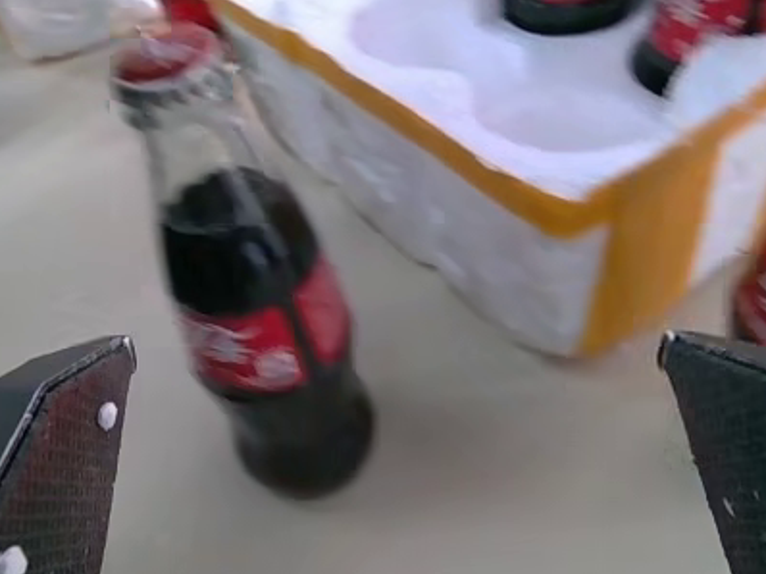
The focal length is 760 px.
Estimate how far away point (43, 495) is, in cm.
7.1
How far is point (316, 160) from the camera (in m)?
0.373
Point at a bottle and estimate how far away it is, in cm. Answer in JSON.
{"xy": [253, 286], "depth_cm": 21.0}
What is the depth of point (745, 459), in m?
0.082
